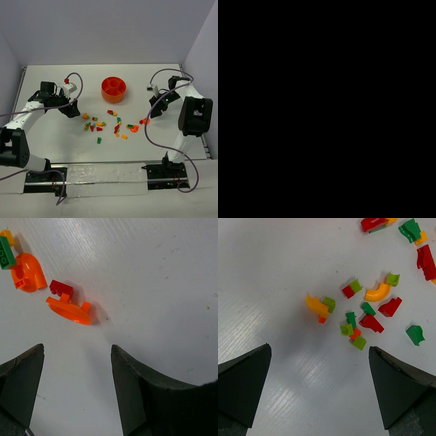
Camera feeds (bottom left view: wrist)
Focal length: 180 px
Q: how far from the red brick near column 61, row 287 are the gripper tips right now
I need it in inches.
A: 2.9 inches.
